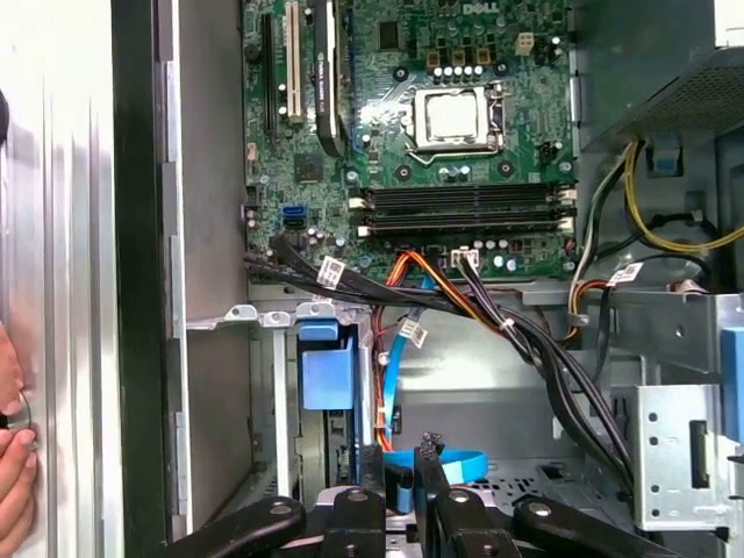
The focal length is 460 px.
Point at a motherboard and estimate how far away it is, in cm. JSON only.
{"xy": [409, 121], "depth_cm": 34.1}
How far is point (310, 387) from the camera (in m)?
0.205
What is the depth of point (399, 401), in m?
0.358
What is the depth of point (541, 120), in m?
0.337
